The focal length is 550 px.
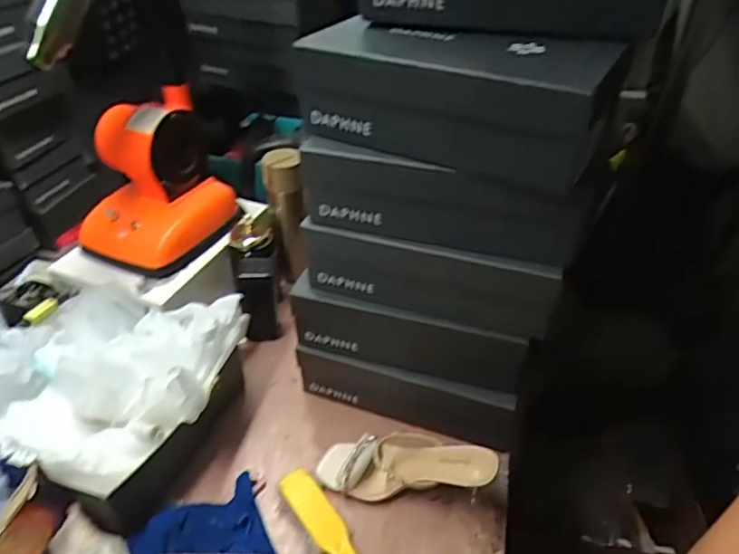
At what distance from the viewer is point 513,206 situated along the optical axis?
21.11 inches

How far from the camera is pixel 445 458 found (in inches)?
25.56

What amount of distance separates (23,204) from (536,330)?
884 millimetres

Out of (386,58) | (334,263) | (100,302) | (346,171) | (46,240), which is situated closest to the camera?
(386,58)

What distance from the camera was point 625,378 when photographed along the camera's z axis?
1067 mm

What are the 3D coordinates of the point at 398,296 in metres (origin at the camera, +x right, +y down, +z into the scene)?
(0.034, 0.023, 0.648)

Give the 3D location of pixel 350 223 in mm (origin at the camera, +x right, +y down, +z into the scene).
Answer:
(-22, -60, 616)

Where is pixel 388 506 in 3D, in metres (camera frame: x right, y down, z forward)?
(0.023, 0.276, 0.660)

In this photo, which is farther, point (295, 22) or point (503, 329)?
point (295, 22)

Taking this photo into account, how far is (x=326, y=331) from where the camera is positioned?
711 mm

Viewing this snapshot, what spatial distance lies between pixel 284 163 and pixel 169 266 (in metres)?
0.236

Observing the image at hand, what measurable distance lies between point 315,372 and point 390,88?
0.402 meters

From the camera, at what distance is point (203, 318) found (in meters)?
0.712

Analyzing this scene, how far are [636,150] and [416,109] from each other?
18.52 inches

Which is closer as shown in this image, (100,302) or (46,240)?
(100,302)

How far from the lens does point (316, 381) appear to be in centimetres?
77.4

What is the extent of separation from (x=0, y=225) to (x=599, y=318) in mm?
1047

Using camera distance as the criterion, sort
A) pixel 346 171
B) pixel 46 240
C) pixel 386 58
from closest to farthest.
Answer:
pixel 386 58
pixel 346 171
pixel 46 240

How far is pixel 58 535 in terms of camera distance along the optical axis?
575mm

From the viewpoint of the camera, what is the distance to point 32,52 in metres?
0.614

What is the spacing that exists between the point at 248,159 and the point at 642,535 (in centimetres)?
102.0

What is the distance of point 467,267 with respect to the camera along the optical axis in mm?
578
